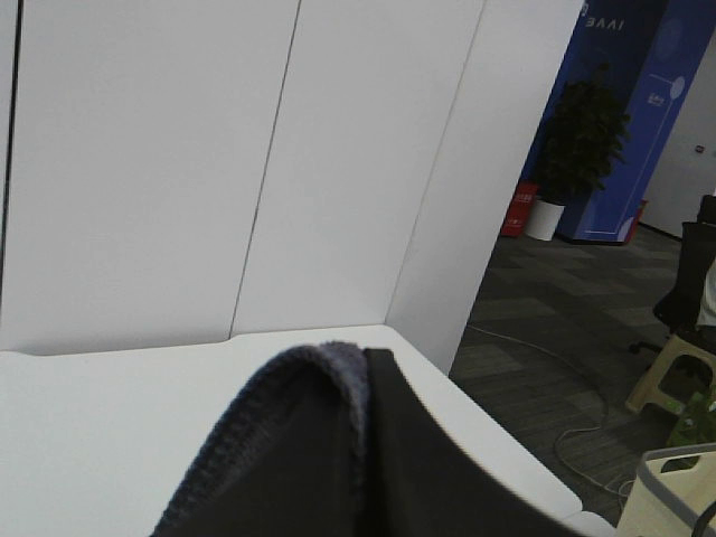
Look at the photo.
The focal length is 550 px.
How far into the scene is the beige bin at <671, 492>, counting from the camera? 662 millimetres
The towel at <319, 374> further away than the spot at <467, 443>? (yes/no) no
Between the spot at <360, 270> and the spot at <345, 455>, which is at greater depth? the spot at <360, 270>
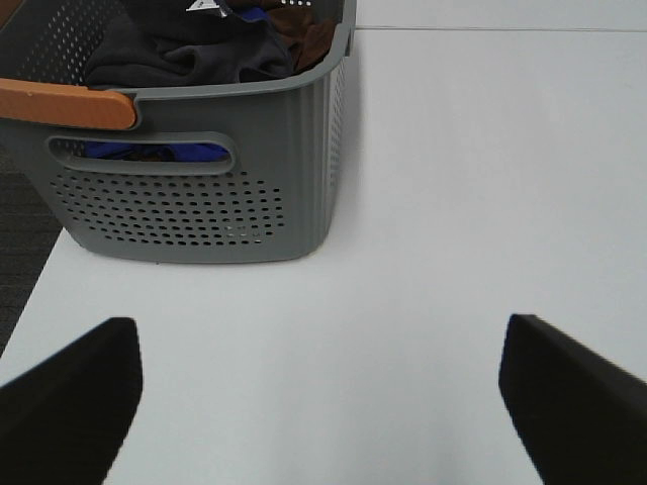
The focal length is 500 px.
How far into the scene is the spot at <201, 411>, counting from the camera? 360 millimetres
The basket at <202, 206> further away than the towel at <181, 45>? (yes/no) no
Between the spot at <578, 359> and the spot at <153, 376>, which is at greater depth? the spot at <153, 376>
